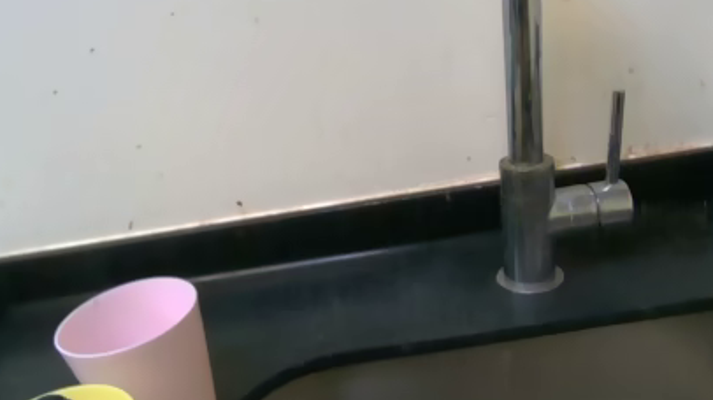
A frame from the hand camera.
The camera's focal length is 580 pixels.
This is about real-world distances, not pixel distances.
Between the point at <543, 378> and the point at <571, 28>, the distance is 270 mm.
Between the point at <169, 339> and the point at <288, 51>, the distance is 254 mm.
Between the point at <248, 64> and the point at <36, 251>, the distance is 258 mm.
